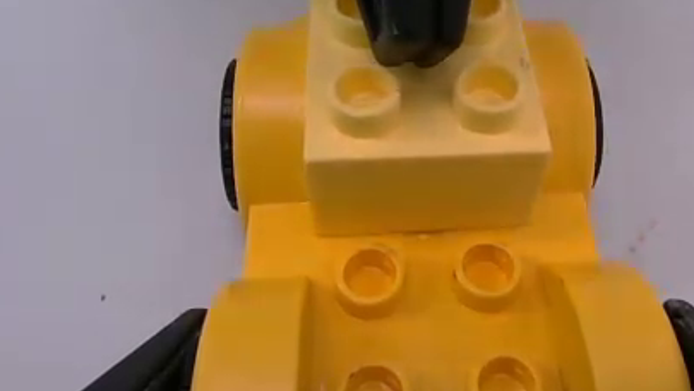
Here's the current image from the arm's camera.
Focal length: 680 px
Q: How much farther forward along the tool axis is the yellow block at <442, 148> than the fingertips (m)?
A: 0.005m
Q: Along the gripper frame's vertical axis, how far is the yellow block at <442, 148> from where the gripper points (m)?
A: 0.029m up
